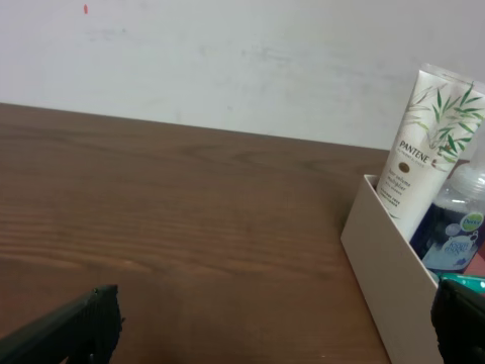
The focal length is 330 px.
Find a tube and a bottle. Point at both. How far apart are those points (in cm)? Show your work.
Tube: at (453, 100), depth ≈ 26.1 cm
Bottle: at (464, 213), depth ≈ 31.7 cm
Difference in the image plane ≈ 10.5 cm
Depth difference = 31.7 - 26.1 = 5.6 cm
Total distance = √(difference in the image plane² + depth difference²) = √(10.5² + 5.6²) = 11.9 cm
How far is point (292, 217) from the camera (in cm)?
41.9
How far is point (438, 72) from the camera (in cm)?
27.5
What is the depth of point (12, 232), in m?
0.318
